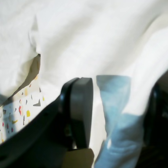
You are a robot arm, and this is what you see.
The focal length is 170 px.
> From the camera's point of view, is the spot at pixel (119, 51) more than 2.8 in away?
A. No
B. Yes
B
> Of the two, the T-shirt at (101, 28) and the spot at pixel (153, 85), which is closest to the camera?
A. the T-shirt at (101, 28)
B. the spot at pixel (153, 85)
B
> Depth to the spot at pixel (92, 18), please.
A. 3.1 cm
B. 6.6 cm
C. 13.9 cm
C
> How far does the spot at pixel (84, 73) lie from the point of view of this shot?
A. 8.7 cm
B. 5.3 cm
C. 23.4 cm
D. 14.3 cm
D
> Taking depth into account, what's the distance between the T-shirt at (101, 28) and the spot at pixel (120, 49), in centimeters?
2.7 cm
